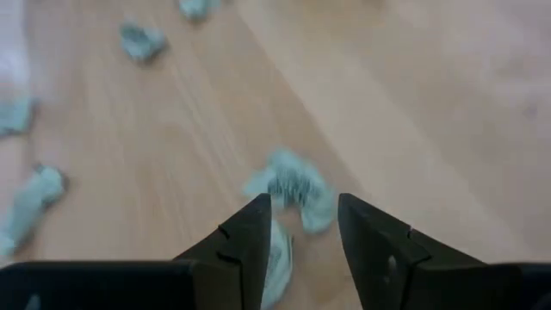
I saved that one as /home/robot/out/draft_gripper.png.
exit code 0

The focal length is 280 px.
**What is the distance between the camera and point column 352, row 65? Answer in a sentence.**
The camera sees point column 352, row 65 at a depth of 186mm.

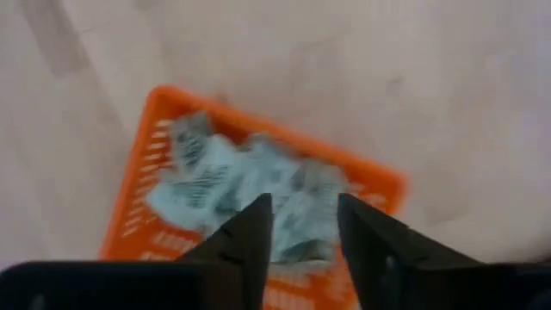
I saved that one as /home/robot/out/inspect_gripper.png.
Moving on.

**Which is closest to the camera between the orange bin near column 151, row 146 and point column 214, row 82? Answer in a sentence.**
In the depth comparison of the orange bin near column 151, row 146 and point column 214, row 82, the closer one is the orange bin near column 151, row 146.

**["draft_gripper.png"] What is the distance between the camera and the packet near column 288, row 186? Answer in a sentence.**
Relative to the camera, the packet near column 288, row 186 sits at a depth of 155mm.

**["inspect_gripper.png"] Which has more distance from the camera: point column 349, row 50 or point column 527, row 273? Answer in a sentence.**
Of the pair point column 527, row 273 and point column 349, row 50, the one farther out is point column 349, row 50.

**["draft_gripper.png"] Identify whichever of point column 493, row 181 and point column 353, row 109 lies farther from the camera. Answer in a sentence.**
Of point column 493, row 181 and point column 353, row 109, the one farther from the camera is point column 353, row 109.

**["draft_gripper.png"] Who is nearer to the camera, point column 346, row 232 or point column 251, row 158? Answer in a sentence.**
Between point column 346, row 232 and point column 251, row 158, the one that comes first in depth is point column 346, row 232.

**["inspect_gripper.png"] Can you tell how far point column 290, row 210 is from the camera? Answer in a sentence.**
Point column 290, row 210 has a depth from the camera of 185mm.

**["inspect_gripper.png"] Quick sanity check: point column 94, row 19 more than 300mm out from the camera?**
nope

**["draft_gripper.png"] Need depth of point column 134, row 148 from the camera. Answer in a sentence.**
Measured from the camera, point column 134, row 148 is 190mm away.

